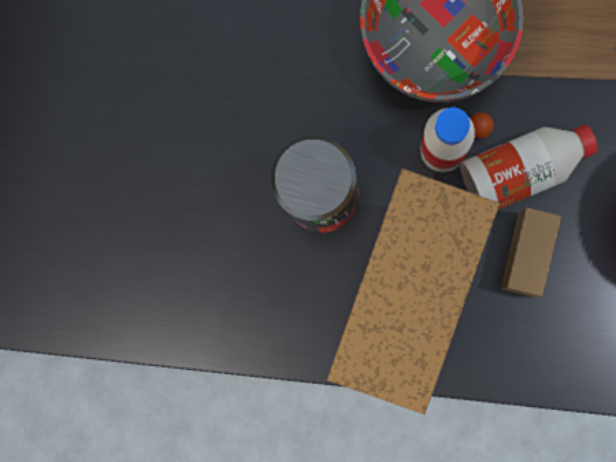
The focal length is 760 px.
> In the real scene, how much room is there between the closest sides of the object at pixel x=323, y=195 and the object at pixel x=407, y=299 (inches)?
1.4
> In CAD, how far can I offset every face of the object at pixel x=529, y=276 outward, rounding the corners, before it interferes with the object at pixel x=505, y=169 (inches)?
0.4
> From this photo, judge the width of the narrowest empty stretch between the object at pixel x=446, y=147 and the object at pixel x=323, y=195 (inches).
2.8
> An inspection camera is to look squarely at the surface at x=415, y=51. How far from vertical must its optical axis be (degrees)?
0
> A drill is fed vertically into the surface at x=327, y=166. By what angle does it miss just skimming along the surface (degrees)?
90
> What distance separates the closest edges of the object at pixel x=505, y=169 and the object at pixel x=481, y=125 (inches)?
0.7
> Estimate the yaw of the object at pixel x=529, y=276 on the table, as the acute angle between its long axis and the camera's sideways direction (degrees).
76
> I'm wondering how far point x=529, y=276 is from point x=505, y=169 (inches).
4.1
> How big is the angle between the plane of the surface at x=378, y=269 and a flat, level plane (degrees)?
0
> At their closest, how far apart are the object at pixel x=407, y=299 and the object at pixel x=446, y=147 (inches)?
1.9
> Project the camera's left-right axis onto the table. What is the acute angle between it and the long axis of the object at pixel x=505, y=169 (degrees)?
23
